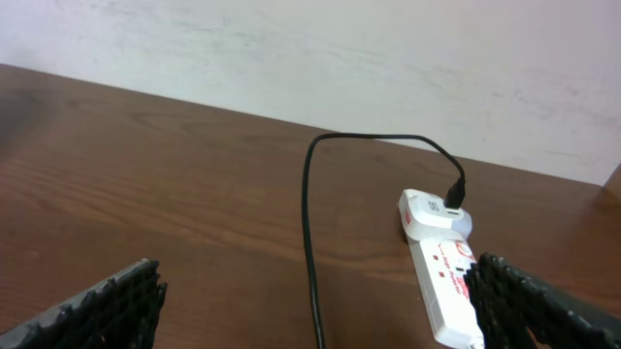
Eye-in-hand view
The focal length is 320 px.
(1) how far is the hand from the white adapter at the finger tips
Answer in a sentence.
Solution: The distance separating the white adapter from the fingertips is 274 millimetres.
